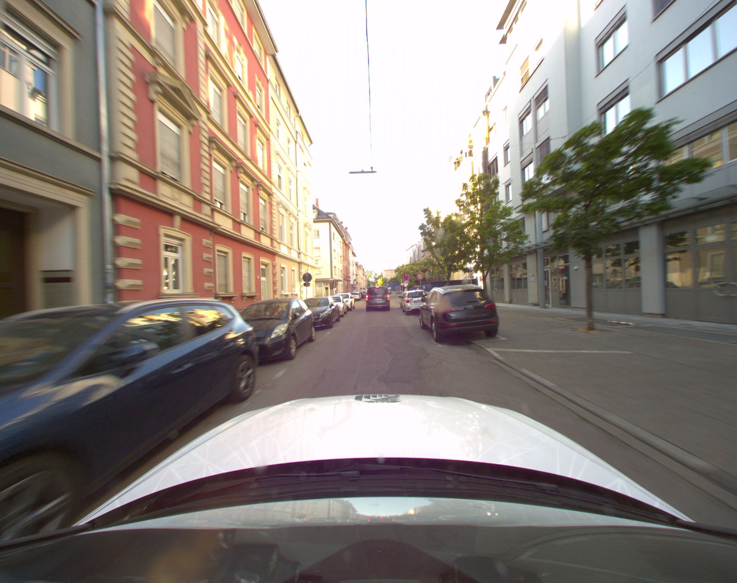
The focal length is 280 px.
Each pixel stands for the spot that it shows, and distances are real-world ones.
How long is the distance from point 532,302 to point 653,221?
873cm

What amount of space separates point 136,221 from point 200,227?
2966mm

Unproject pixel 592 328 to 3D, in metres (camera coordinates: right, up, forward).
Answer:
(6.34, -1.09, 7.98)

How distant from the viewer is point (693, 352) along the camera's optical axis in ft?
17.1

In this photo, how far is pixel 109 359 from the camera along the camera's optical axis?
7.75 ft

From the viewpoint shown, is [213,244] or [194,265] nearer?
[194,265]

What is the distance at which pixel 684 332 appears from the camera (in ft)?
22.6

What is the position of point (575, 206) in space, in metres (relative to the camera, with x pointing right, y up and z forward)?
(5.84, 2.37, 7.97)

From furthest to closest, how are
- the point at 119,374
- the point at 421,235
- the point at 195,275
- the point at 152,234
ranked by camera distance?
the point at 421,235 → the point at 195,275 → the point at 152,234 → the point at 119,374

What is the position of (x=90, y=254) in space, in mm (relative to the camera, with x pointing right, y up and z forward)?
(-6436, 794, 6266)

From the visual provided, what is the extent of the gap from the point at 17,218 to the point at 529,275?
71.3 ft

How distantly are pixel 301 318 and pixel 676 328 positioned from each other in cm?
1027

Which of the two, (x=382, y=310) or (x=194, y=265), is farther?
(x=382, y=310)

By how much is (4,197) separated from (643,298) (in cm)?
1829

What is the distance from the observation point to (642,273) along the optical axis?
34.4ft

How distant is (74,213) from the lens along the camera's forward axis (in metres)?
6.15

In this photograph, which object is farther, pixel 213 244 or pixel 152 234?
pixel 213 244

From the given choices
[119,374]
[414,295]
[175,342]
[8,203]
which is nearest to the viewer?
[119,374]

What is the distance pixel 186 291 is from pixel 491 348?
9.71 m

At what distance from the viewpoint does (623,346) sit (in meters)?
6.11

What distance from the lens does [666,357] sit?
5.15 m

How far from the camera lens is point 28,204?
5.74 m

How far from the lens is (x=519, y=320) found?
11.2m
